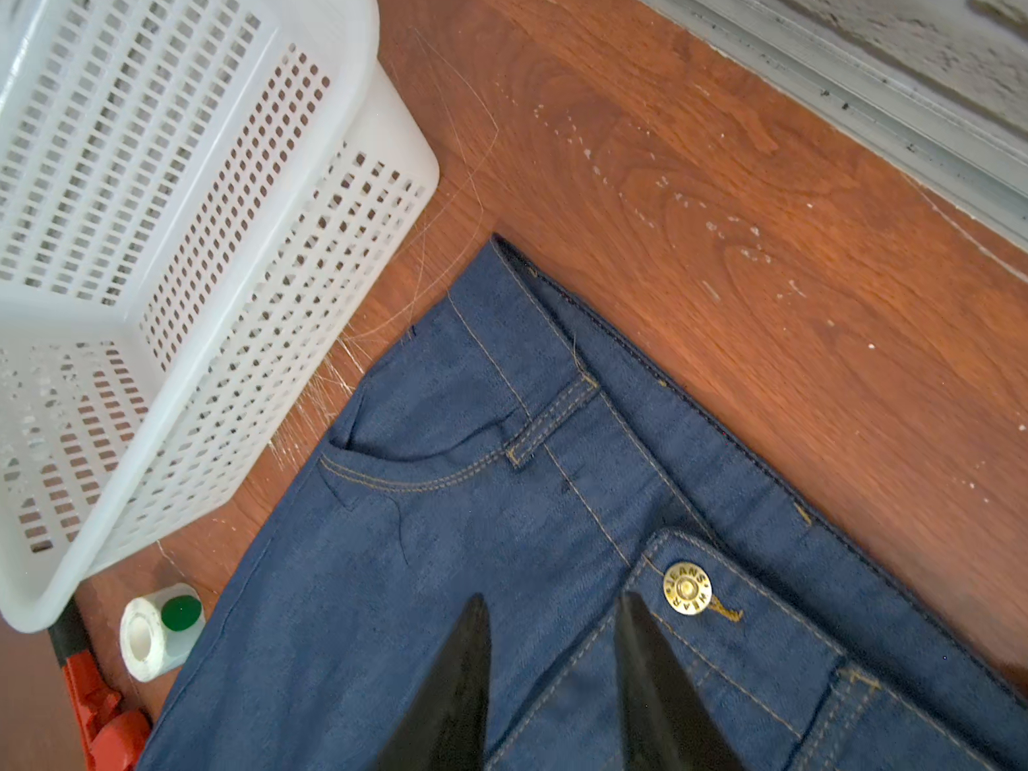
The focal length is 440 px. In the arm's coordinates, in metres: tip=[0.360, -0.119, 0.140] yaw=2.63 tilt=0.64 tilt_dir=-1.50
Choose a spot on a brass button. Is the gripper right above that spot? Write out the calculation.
Brass button: pixel (685, 585)
Going straight down, the gripper lands at: (654, 493)
Offset right in the picture ≈ 0.014 m
Offset up in the picture ≈ -0.036 m
Picture right, in the arm's axes = (cos(yaw), sin(yaw)) = (cos(2.63), sin(2.63)) = (-0.872, 0.490)
Picture up, in the arm's axes = (-sin(yaw), cos(yaw)) = (-0.490, -0.872)
Move = offset right * picture right + offset up * picture up = 0.014 * (-0.872, 0.490) + (-0.036) * (-0.490, -0.872) = (0.005, 0.038) m
Target = tip + move = (0.360, -0.119) + (0.005, 0.038) = (0.365, -0.081) m
Length of the move = sqrt(0.005^2 + 0.038^2) = 0.038 m
Lined up (within 0.02 m)? 0.038 >= 0.02, so no
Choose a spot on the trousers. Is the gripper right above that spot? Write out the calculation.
Trousers: pixel (518, 469)
Going straight down, the gripper lands at: (654, 493)
Offset right in the picture ≈ -0.072 m
Offset up in the picture ≈ 0.006 m
Picture right, in the arm's axes = (cos(yaw), sin(yaw)) = (cos(2.63), sin(2.63)) = (-0.872, 0.490)
Picture up, in the arm's axes = (-sin(yaw), cos(yaw)) = (-0.490, -0.872)
Move = offset right * picture right + offset up * picture up = -0.072 * (-0.872, 0.490) + 0.006 * (-0.490, -0.872) = (0.060, -0.041) m
Target = tip + move = (0.360, -0.119) + (0.060, -0.041) = (0.420, -0.160) m
Length of the move = sqrt(0.060^2 + (-0.041)^2) = 0.073 m
Lined up (within 0.02 m)? 0.073 >= 0.02, so no
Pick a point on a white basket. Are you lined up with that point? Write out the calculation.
White basket: pixel (192, 173)
Going straight down, the gripper lands at: (654, 493)
Offset right in the picture ≈ -0.346 m
Offset up in the picture ≈ 0.205 m
Picture right, in the arm's axes = (cos(yaw), sin(yaw)) = (cos(2.63), sin(2.63)) = (-0.872, 0.490)
Picture up, in the arm's axes = (-sin(yaw), cos(yaw)) = (-0.490, -0.872)
Move = offset right * picture right + offset up * picture up = -0.346 * (-0.872, 0.490) + 0.205 * (-0.490, -0.872) = (0.201, -0.348) m
Target = tip + move = (0.360, -0.119) + (0.201, -0.348) = (0.561, -0.467) m
Length of the move = sqrt(0.201^2 + (-0.348)^2) = 0.402 m
Lined up (within 0.02 m)? 0.402 >= 0.02, so no
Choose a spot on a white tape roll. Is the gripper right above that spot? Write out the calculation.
White tape roll: pixel (153, 646)
Going straight down, the gripper lands at: (654, 493)
Offset right in the picture ≈ -0.348 m
Offset up in the picture ≈ -0.121 m
Picture right, in the arm's axes = (cos(yaw), sin(yaw)) = (cos(2.63), sin(2.63)) = (-0.872, 0.490)
Picture up, in the arm's axes = (-sin(yaw), cos(yaw)) = (-0.490, -0.872)
Move = offset right * picture right + offset up * picture up = -0.348 * (-0.872, 0.490) + (-0.121) * (-0.490, -0.872) = (0.363, -0.065) m
Target = tip + move = (0.360, -0.119) + (0.363, -0.065) = (0.723, -0.184) m
Length of the move = sqrt(0.363^2 + (-0.065)^2) = 0.369 m
Lined up (within 0.02 m)? 0.369 >= 0.02, so no
